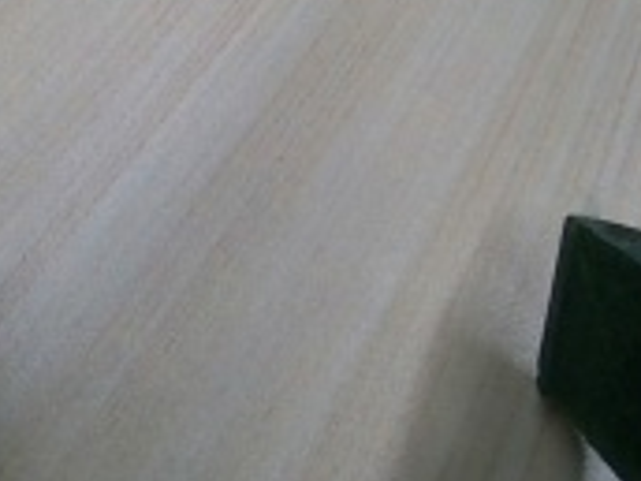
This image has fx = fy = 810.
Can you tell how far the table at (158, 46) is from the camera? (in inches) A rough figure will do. 5 in
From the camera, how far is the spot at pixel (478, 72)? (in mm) 134 mm
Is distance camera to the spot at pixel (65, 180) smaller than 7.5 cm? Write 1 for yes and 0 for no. 0
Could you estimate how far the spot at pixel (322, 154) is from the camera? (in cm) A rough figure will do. 12 cm
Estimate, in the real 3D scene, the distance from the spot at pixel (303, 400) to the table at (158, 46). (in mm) 60 mm
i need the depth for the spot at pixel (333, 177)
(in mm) 121 mm
